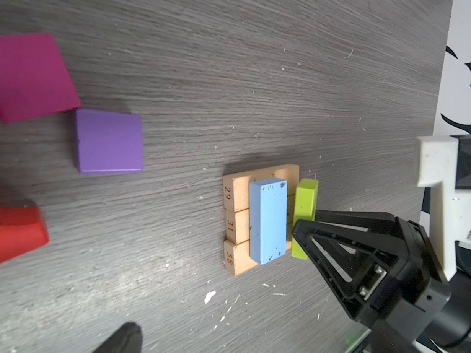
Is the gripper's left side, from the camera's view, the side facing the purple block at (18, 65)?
Yes.
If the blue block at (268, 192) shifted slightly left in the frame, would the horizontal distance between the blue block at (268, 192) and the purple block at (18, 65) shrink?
Yes.
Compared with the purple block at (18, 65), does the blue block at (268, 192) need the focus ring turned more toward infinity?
Yes.
